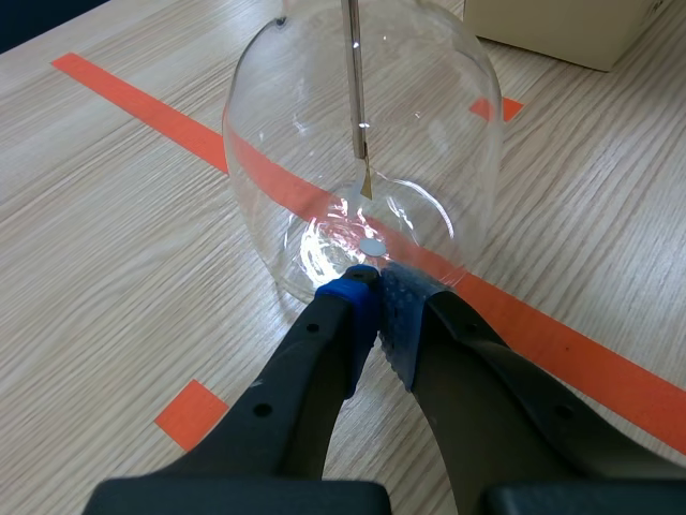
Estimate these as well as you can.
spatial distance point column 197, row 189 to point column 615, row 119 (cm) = 22.1
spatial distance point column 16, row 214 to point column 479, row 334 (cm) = 25.8
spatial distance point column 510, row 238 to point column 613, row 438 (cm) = 12.9
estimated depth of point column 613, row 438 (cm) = 6.1
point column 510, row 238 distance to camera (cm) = 18.1
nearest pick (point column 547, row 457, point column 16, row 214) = point column 547, row 457
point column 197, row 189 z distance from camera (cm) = 22.3
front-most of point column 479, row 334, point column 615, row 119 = point column 479, row 334
